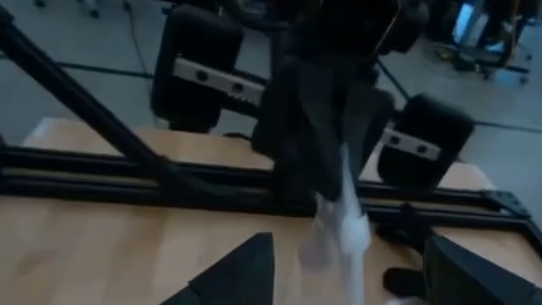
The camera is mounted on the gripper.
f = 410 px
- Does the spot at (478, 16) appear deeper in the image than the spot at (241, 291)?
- yes
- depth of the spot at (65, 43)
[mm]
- about 2844 mm
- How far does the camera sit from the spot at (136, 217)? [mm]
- about 489 mm
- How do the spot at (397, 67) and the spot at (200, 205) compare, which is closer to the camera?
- the spot at (200, 205)
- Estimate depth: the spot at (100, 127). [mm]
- about 451 mm
